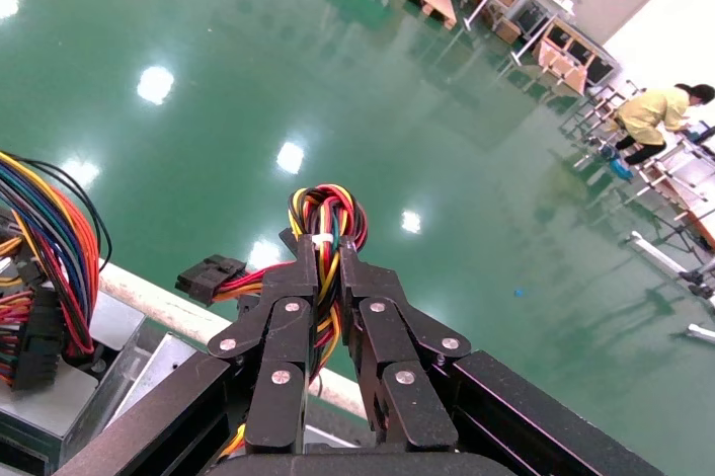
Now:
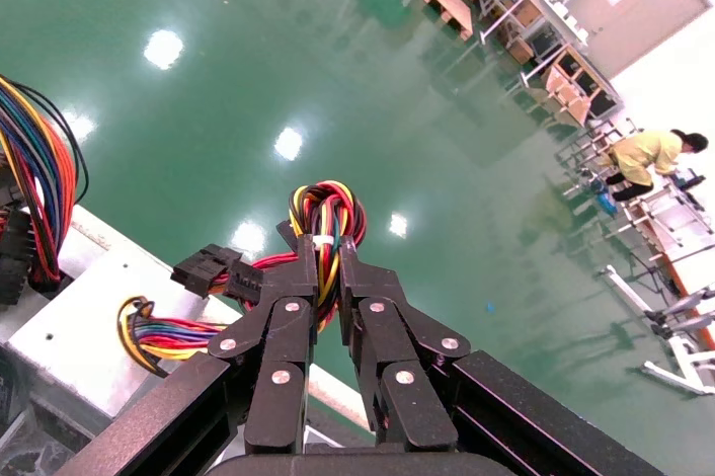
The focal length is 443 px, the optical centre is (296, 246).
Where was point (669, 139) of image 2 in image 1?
[675, 94]
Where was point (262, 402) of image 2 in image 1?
on the gripper
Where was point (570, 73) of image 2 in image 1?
[561, 44]
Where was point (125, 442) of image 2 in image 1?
on the gripper
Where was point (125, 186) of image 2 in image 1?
[136, 224]
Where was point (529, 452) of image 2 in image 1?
on the gripper
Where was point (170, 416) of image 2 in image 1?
on the gripper
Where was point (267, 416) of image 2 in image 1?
on the gripper
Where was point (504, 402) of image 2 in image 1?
on the gripper
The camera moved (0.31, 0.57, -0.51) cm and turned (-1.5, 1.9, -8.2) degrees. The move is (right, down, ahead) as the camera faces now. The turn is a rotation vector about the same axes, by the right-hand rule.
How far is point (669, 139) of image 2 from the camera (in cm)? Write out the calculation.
In image 1: (675, 94)
Lens distortion: small
Corrected for the turn = (675, 94) rotated by (1.5, -1.9, 8.2) degrees = (671, 139)
Disparity in x = 671 - 669 = 2 px, too small to triangulate
Depth ~ 375.7 cm
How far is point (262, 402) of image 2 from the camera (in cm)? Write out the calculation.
In image 1: it moves with the camera, so can't triangulate
Depth ~ 8.2 cm
